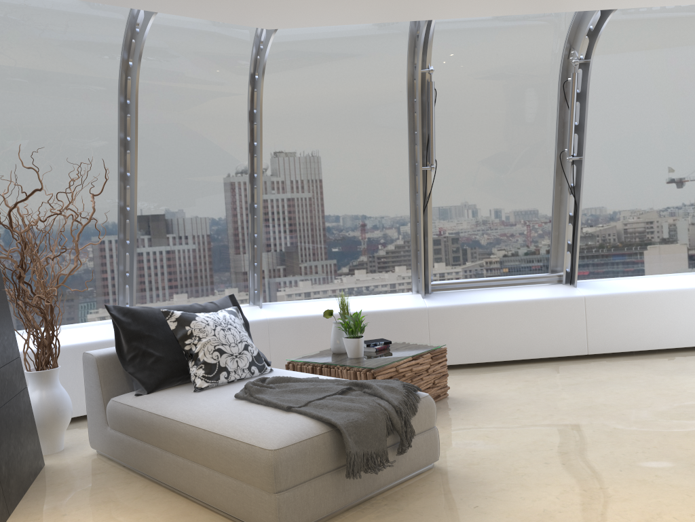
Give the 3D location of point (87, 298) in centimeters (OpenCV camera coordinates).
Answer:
(-229, 33, 531)

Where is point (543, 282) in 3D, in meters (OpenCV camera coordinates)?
(2.02, 0.22, 6.19)

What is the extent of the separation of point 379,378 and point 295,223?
2351 mm

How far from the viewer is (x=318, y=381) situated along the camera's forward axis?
3474mm

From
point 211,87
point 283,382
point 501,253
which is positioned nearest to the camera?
point 283,382

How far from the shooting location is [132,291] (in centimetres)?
524

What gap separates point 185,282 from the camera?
5.79 meters

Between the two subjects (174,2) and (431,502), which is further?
(174,2)

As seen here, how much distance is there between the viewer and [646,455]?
3338 mm

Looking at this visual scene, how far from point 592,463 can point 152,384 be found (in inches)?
102

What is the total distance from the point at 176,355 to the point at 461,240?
335 cm

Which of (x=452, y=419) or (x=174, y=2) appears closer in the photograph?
(x=174, y=2)

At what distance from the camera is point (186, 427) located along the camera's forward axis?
311 centimetres

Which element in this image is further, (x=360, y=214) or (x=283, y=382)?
(x=360, y=214)

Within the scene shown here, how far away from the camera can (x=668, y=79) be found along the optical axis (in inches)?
228

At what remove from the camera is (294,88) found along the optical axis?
5.63 meters

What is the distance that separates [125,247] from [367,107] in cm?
257

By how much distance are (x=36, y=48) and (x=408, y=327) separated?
12.8 feet

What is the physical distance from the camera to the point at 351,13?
424 cm

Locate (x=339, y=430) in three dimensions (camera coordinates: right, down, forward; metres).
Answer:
(-0.04, 0.81, 2.87)

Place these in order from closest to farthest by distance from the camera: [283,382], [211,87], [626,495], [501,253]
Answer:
[626,495], [283,382], [211,87], [501,253]

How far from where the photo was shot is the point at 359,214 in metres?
6.05

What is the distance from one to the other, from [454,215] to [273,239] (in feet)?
6.07
